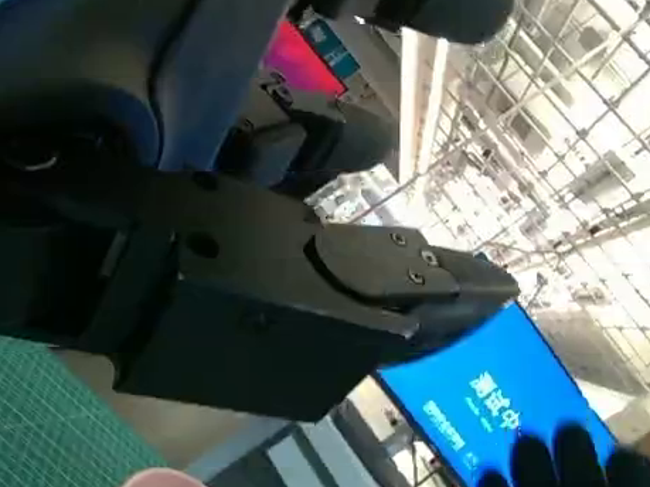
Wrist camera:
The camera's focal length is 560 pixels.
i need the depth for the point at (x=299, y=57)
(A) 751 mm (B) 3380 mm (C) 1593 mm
(C) 1593 mm
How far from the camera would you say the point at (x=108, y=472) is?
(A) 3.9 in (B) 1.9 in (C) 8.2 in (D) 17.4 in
(D) 17.4 in
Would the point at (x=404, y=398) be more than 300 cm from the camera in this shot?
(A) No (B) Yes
(A) No
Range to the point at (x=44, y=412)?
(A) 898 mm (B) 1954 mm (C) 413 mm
(C) 413 mm
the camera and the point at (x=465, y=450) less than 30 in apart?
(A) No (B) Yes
(A) No
